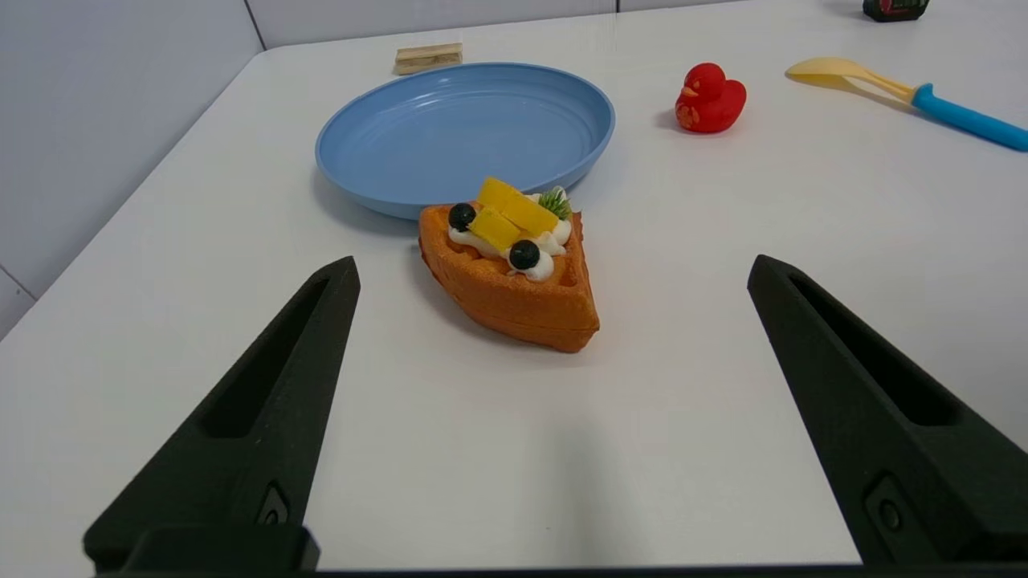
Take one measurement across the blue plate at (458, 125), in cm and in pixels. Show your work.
True span: about 19.7 cm
Edge pixels: (319, 166), (611, 105)
Apparent span = sqrt((611 - 319)^2 + (166 - 105)^2) = 298 px
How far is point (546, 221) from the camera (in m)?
0.229
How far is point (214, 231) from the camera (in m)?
0.328
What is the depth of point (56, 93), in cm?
32.4
